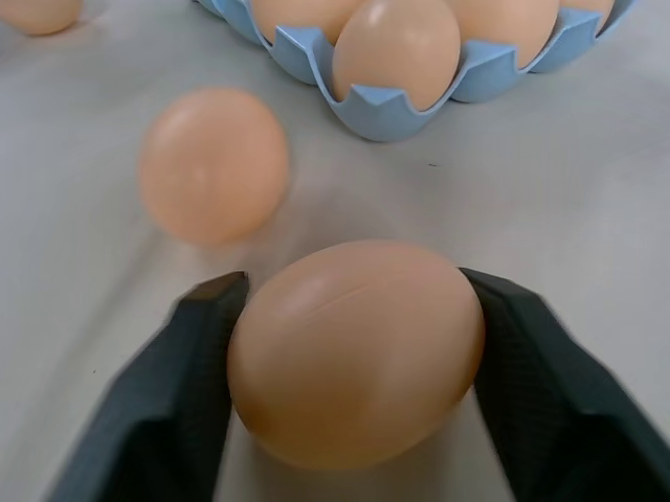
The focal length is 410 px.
the point at (x=277, y=415) or the point at (x=207, y=168) nearer to camera
=> point at (x=277, y=415)
Could you estimate how far the point at (x=514, y=360) is from the camera? Use meters.
=> 0.068
I want the one farther from the camera, the point at (x=175, y=161) or the point at (x=509, y=324).
=> point at (x=175, y=161)
